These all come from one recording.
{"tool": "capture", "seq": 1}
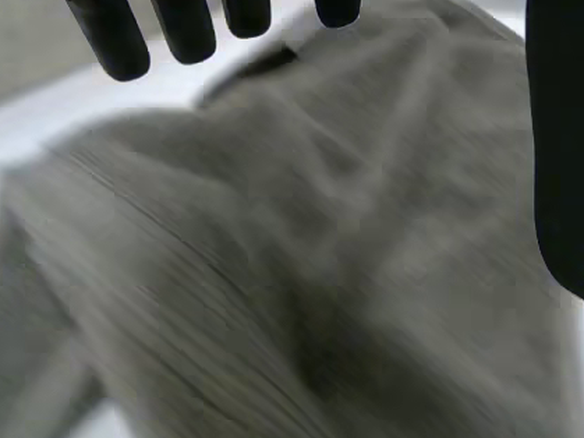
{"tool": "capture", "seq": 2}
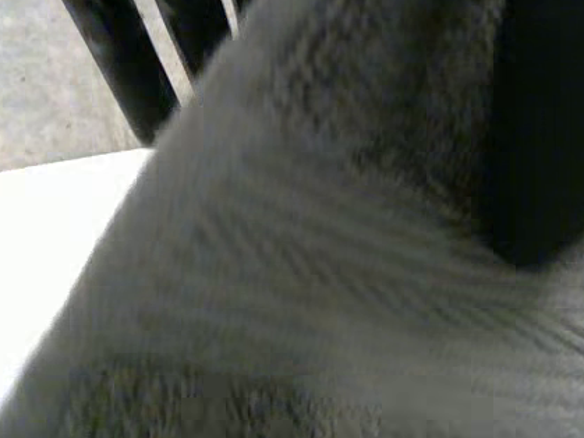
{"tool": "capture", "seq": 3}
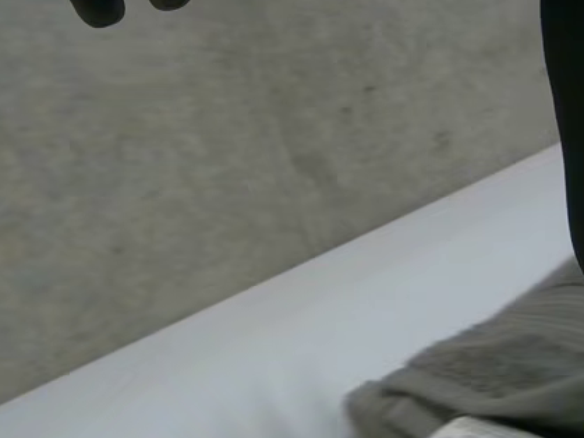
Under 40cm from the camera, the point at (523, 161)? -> No
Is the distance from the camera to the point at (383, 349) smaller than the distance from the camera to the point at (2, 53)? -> Yes
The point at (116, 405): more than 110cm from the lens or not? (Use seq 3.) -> No
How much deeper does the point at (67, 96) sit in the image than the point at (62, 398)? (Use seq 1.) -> 43.9cm farther.
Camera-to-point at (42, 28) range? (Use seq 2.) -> Estimated at 54.6cm.
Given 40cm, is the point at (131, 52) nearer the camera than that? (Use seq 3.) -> No
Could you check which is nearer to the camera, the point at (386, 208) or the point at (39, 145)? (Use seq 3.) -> The point at (39, 145) is nearer.
